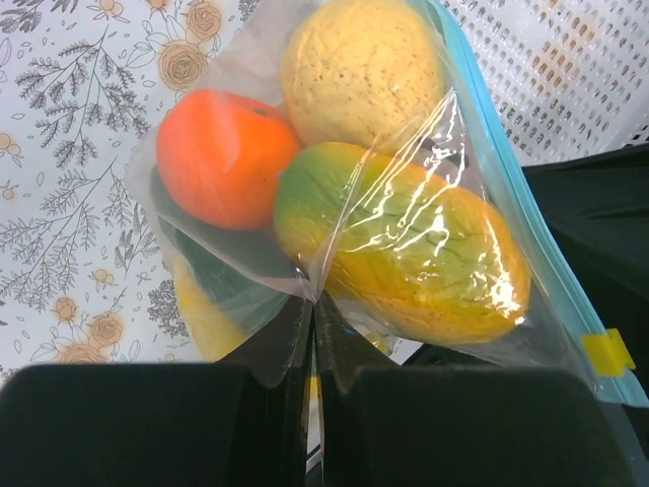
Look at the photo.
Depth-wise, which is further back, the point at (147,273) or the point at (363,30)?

point at (147,273)

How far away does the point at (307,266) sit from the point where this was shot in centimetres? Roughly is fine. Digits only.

14

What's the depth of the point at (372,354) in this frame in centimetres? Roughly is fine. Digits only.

8

